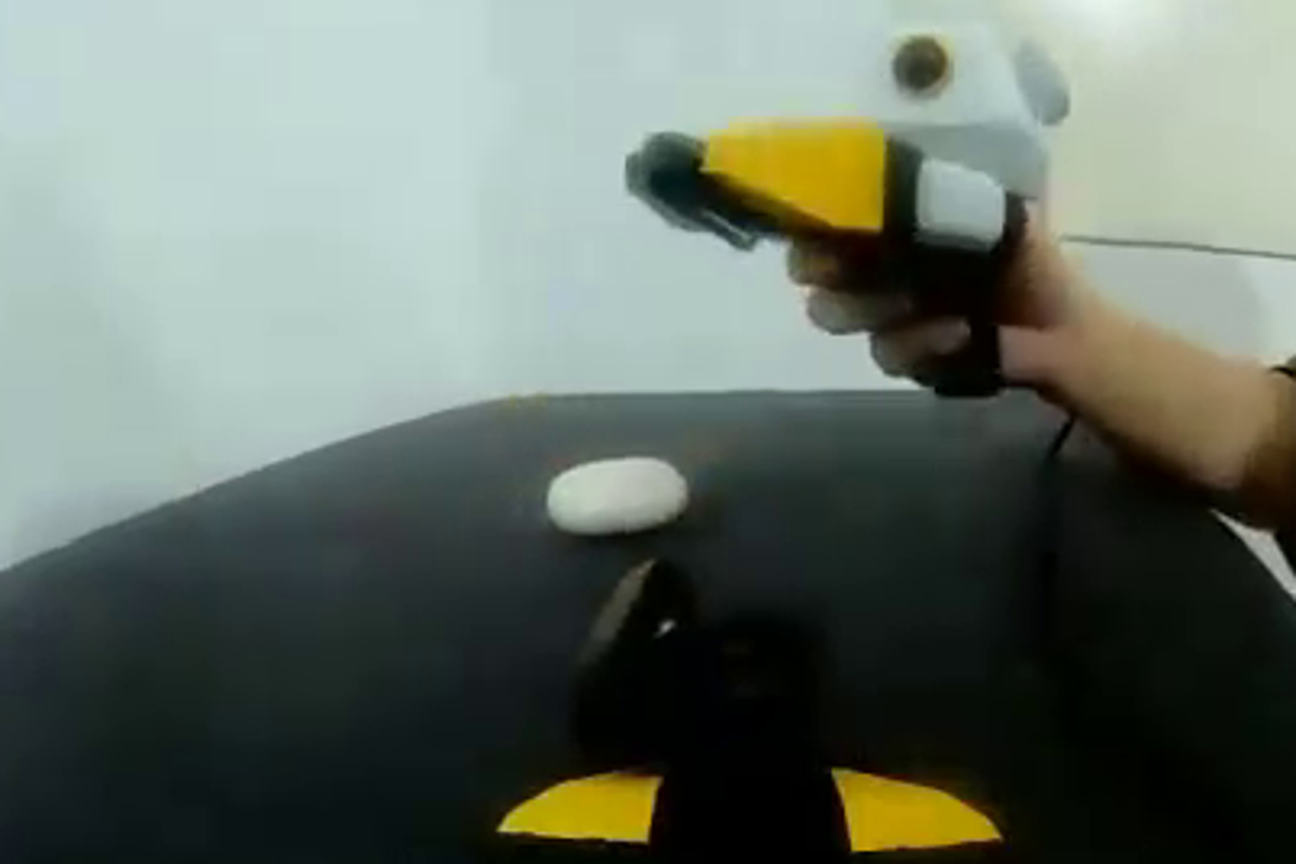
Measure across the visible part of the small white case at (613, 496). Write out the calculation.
Actual size ≈ 6.5 cm
Edges: (545, 504), (689, 489)
Size in the image = √((689 - 545)² + (504 - 489)²) = 145 px
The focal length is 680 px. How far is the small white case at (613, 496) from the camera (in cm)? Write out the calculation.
Depth = focal length · actual size / size in the image = 680 · 6.5 / 145 = 30.5 cm
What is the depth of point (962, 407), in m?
0.543
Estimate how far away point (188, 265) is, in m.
0.418
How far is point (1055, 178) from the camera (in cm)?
55.2
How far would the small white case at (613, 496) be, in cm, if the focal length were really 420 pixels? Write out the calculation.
Depth = focal length · actual size / size in the image = 420 · 6.5 / 145 = 18.8 cm
